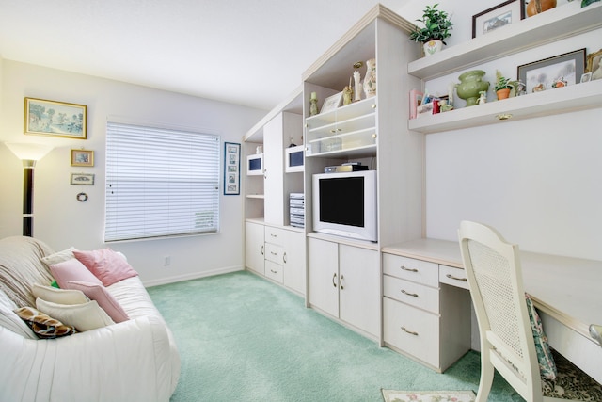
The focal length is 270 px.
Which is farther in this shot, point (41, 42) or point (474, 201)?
point (41, 42)

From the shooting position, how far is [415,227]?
7.21 feet

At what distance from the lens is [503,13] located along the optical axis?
1.77m

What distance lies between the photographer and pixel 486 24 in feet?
6.06

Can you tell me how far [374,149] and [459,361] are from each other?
64.6 inches

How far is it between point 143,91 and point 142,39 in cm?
124

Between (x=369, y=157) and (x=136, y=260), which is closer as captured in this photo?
(x=369, y=157)

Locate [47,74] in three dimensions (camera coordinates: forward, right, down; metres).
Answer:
(2.96, -2.82, -1.40)

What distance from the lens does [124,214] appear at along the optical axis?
3398 mm

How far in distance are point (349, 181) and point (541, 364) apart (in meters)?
1.56

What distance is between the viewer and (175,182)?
375 centimetres

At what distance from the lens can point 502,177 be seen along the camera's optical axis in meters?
1.84

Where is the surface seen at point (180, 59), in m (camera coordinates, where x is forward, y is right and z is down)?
(2.83, -1.28, -1.49)

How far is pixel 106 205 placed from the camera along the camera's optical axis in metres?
3.28

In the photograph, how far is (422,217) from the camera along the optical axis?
7.36 ft

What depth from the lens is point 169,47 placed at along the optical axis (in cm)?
259

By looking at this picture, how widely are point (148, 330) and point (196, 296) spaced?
6.56 ft

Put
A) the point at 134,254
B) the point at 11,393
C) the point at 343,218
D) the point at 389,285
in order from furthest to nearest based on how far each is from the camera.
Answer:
1. the point at 134,254
2. the point at 343,218
3. the point at 389,285
4. the point at 11,393

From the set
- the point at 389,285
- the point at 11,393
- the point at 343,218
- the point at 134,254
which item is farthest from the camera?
the point at 134,254

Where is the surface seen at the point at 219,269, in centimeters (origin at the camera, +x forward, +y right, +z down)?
(405, -124, 104)

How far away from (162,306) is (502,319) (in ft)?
9.84

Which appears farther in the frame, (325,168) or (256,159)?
(256,159)

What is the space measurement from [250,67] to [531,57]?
2513 millimetres
